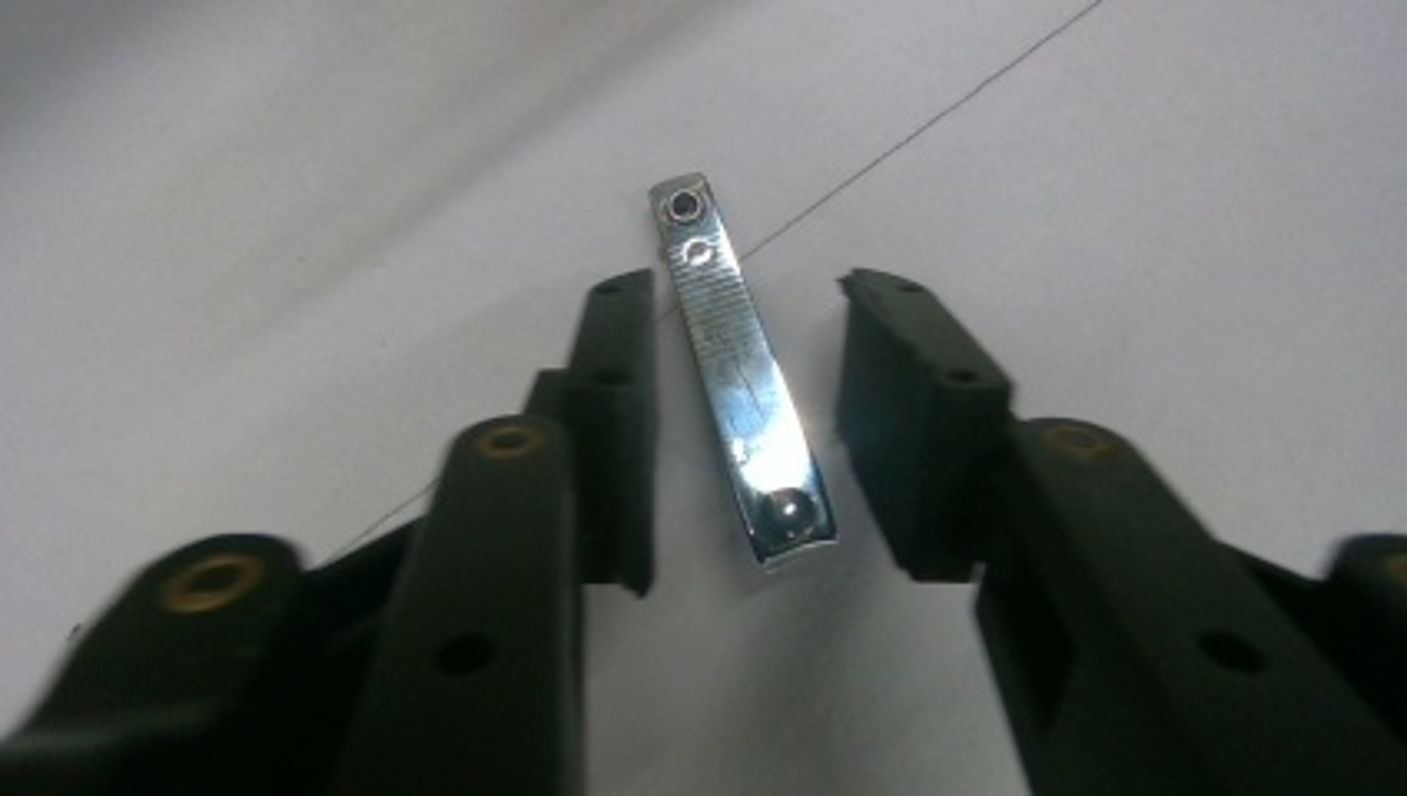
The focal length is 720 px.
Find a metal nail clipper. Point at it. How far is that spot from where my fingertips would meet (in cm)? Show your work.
Where the fingertips would meet: at (735, 367), depth ≈ 10.8 cm
Metal nail clipper: at (741, 369), depth ≈ 10.4 cm
Forward = object depth - fingertip depth = 10.4 - 10.8 = -0.4 cm
Right of the fingertips ≈ 0.1 cm
Down from the fingertips ≈ 0.1 cm
Total distance = √(forward² + right² + down²) = √((-0.4)² + 0.1² + 0.1²) = 0.4 cm
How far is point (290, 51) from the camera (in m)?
0.111
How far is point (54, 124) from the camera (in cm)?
11.0
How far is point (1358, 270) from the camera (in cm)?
11.4
